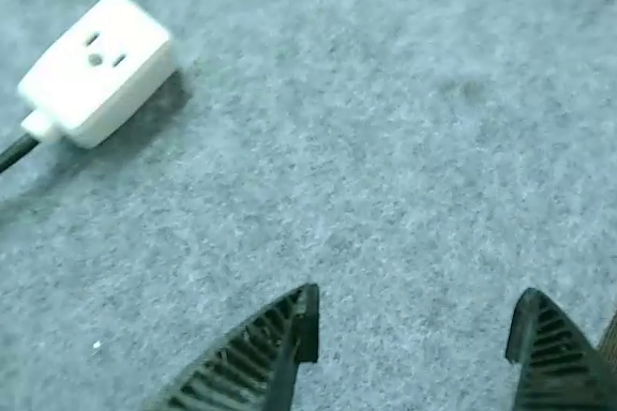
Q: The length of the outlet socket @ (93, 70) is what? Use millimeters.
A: Roughly 56 millimeters at its longest.
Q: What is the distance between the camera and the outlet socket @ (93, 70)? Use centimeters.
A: 16.2 centimeters from the camera.
